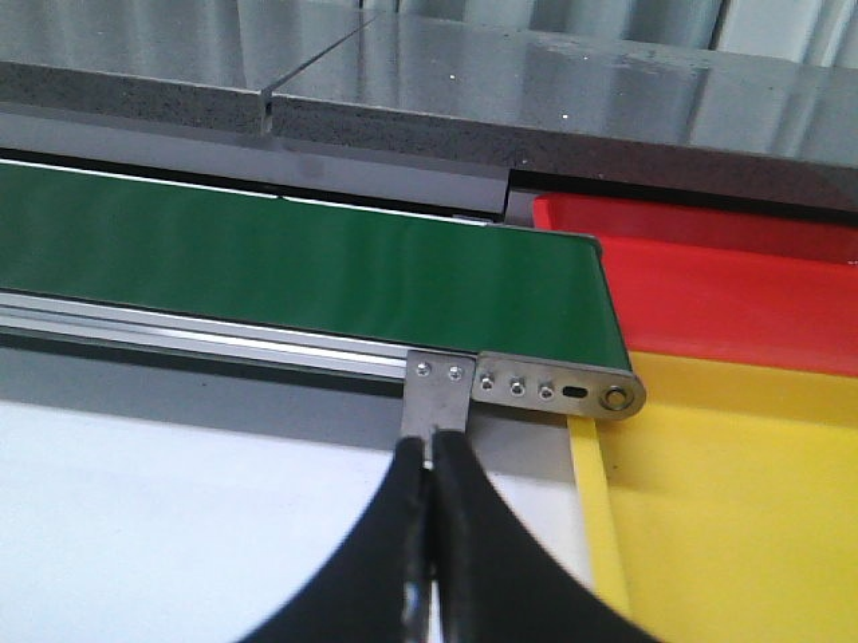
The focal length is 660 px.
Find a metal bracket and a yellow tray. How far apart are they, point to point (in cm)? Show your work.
Metal bracket: at (439, 378), depth ≈ 32.2 cm
Yellow tray: at (719, 494), depth ≈ 34.3 cm
Gap in the image plane ≈ 15.7 cm
Depth gap = 34.3 − 32.2 = 2.1 cm
Straight-line distance = √(gap in the image plane² + depth gap²) = √(15.7² + 2.1²) = 15.8 cm
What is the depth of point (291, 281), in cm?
35.7
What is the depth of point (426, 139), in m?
0.589
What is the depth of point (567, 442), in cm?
36.9
